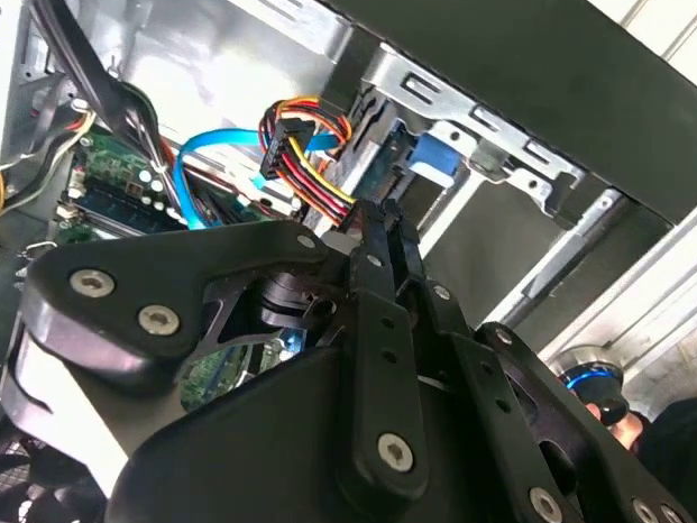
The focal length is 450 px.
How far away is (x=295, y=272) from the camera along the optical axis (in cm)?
10.5

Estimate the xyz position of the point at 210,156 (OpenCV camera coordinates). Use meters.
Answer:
(-0.095, -0.072, 0.307)

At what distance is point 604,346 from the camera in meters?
0.430

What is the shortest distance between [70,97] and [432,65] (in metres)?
0.223

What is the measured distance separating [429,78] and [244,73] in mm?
197

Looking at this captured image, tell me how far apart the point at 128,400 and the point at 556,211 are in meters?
0.149

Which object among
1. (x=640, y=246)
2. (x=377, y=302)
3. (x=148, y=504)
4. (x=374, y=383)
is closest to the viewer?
(x=148, y=504)

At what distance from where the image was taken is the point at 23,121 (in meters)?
0.228

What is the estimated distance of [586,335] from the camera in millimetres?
421

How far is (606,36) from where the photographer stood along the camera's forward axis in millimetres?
123

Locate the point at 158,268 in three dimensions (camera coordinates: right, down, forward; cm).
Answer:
(-3.3, 0.1, 7.8)

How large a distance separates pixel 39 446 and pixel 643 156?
0.433m

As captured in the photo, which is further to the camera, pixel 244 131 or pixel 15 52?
pixel 244 131

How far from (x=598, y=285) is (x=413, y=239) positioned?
8.0 centimetres

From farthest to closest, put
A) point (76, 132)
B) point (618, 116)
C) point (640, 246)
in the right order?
point (76, 132), point (640, 246), point (618, 116)

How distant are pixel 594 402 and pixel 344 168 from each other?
344mm

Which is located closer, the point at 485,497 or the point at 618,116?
the point at 485,497

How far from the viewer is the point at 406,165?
0.163 m

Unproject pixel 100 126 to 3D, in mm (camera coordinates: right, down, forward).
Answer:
(-170, -93, 302)

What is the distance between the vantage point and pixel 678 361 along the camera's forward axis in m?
0.674

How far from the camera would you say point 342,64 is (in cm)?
13.2

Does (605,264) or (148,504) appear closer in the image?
(148,504)

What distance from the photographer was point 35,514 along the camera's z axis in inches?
12.45
